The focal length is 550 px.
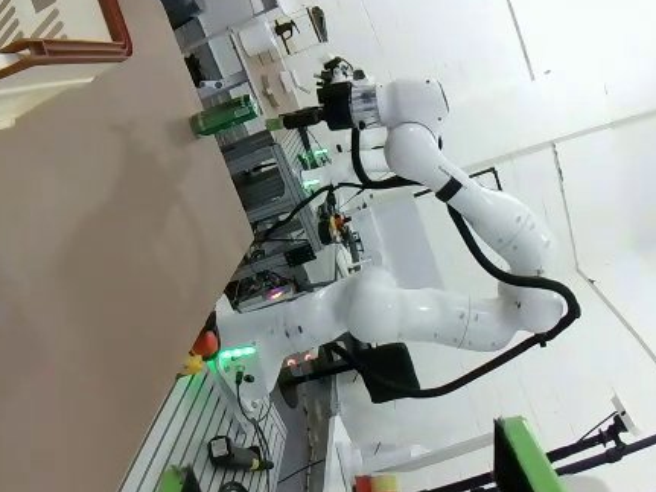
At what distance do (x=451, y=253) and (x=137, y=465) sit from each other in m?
4.441

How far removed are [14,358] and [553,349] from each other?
4222mm

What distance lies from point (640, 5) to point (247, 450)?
481.8 cm

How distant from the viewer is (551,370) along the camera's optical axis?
3.806 m

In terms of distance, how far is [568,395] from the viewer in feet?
11.509

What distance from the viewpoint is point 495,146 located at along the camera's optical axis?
15.129 ft

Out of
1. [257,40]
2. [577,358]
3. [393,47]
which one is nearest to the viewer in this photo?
[257,40]

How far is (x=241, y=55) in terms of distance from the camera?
2527mm

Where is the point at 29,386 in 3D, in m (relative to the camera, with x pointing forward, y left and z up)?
(0.420, 0.261, -0.116)

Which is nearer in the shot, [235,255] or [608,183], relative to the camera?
[235,255]

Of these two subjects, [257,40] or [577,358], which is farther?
[577,358]

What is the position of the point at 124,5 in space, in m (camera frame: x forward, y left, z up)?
(0.853, 0.350, 0.424)

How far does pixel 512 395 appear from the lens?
3761mm

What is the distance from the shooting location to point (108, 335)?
1.866 ft

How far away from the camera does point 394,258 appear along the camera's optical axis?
2934 millimetres

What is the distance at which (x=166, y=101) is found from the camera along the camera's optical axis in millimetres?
944

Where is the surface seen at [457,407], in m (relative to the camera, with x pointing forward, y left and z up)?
(3.884, -0.967, -1.188)

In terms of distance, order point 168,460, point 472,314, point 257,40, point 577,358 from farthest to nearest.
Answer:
point 577,358, point 257,40, point 472,314, point 168,460

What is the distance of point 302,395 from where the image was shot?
398.4 centimetres

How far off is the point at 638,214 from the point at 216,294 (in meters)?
4.932

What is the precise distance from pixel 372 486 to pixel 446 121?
378.3 centimetres

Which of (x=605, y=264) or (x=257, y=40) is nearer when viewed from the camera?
(x=257, y=40)

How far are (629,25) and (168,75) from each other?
451.9cm
